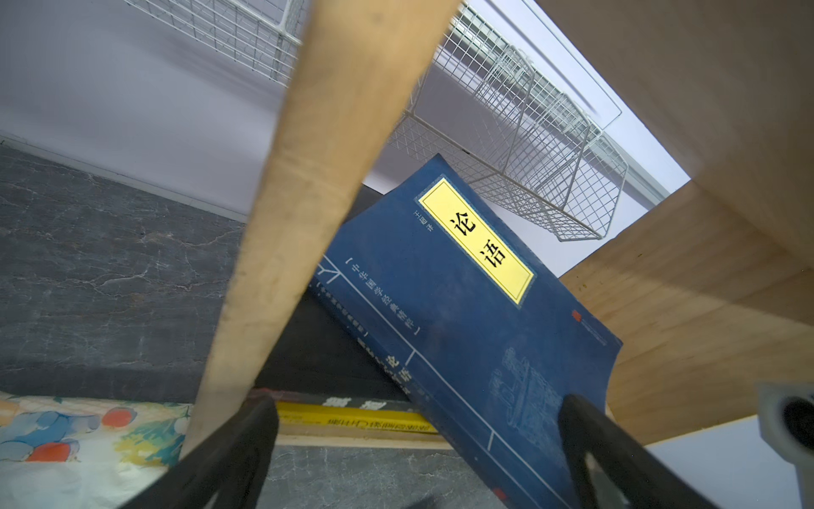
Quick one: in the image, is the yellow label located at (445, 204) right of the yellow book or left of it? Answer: right
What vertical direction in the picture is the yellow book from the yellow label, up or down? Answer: down
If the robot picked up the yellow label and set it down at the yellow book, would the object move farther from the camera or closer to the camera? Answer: closer
